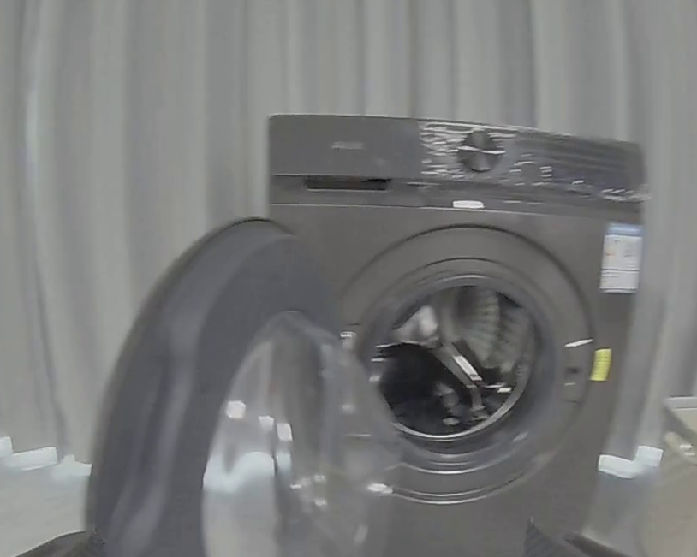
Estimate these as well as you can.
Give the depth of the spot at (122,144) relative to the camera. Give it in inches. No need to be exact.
37 in
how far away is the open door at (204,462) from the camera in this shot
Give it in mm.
271 mm
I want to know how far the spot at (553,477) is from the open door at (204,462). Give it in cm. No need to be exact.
68 cm
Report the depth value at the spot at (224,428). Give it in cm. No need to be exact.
29 cm
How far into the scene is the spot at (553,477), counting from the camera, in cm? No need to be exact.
71 cm
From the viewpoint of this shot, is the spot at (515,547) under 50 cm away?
no
